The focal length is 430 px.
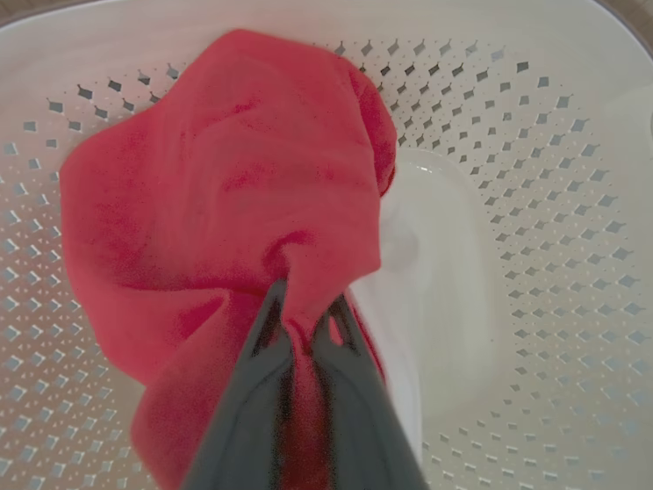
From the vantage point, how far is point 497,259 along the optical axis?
21.8cm

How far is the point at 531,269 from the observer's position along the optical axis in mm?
201

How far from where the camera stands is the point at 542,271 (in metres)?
0.20

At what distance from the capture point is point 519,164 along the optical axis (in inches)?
7.97

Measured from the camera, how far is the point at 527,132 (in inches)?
7.68

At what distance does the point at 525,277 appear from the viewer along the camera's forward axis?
0.20 metres

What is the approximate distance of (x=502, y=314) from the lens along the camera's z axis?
0.704 ft

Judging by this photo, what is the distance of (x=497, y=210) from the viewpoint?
0.22 meters
